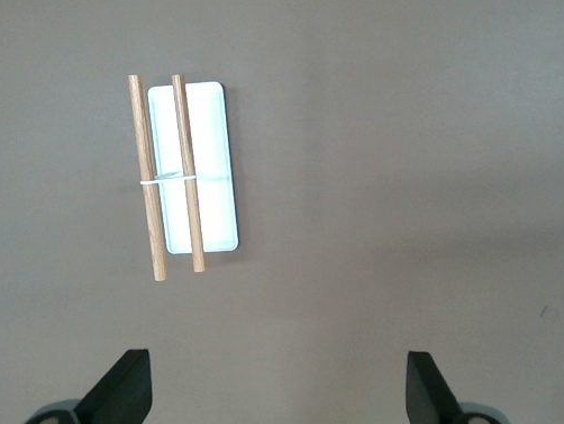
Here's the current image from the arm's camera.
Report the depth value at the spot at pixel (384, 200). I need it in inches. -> 24.5
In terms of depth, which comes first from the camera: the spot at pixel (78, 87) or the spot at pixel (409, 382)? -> spot at pixel (409, 382)
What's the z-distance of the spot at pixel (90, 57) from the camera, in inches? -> 24.9
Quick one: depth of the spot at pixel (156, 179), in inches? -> 20.7
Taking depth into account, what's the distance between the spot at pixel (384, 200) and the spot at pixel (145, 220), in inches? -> 14.0
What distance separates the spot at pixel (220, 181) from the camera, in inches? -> 25.0
